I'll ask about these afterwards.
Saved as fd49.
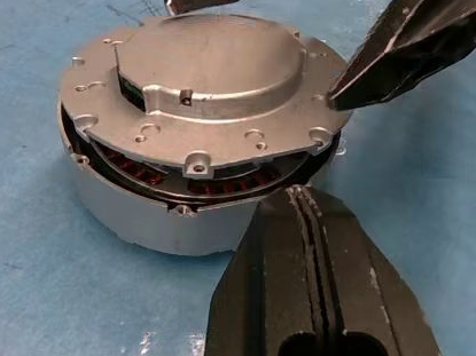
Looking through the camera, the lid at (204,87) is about 0.12 metres away.
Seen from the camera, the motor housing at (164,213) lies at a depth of 0.12 metres.
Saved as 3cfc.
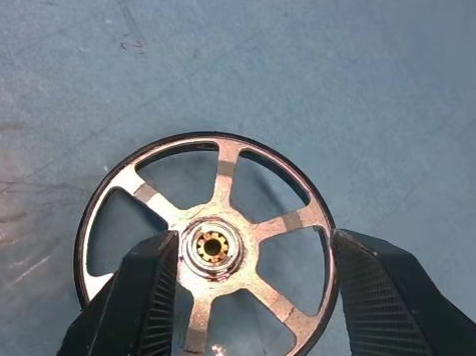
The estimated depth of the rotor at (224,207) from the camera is 0.14 metres.
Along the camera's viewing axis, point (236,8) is 0.19 metres out.
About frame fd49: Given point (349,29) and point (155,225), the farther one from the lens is point (349,29).
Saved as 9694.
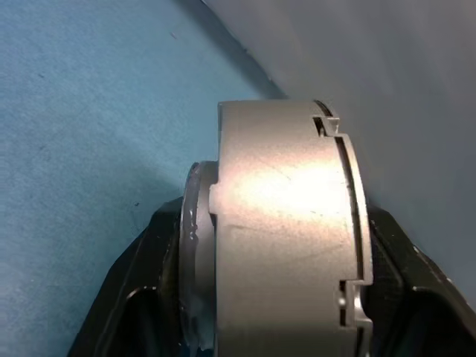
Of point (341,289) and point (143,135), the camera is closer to point (341,289).
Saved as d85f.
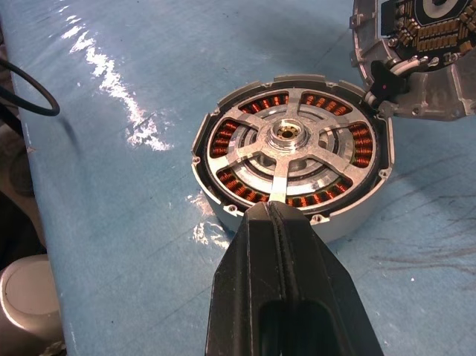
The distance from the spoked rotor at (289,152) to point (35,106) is 0.21 metres.
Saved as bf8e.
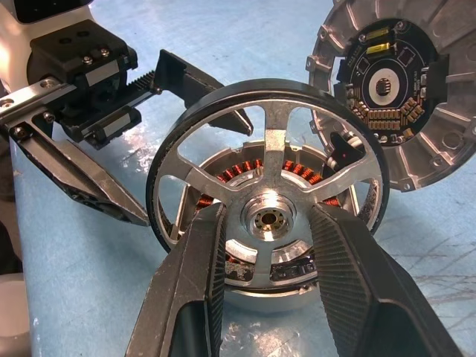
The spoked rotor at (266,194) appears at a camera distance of 0.10 metres.
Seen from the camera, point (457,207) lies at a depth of 0.17 metres.
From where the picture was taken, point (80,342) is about 0.15 metres away.
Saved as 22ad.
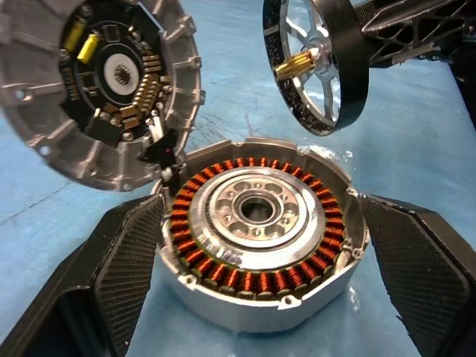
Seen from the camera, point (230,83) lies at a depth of 0.27 metres.
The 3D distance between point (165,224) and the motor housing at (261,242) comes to 0.04 metres.
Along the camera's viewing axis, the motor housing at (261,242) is 0.12 metres out.
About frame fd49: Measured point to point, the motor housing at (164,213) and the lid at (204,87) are 0.04 metres apart.
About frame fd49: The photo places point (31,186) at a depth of 0.16 metres.
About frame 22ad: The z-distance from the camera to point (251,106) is 0.24 metres.
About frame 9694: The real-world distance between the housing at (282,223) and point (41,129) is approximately 0.10 metres.
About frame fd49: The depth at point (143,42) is 0.14 metres.
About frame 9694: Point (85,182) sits 0.11 metres from the camera.
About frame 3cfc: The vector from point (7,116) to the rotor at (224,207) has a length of 0.08 metres.
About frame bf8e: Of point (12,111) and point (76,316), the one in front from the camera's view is point (12,111).
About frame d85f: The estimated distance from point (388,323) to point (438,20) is 0.12 metres.
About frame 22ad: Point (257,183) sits 0.14 metres from the camera.
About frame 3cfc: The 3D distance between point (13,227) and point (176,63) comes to 0.09 metres.
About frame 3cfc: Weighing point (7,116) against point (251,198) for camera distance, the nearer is point (7,116).
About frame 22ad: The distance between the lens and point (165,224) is 0.12 metres.
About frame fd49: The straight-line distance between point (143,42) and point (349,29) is 0.15 metres.
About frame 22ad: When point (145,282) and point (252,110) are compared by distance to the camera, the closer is point (145,282).
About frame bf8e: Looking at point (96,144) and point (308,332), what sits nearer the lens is point (308,332).
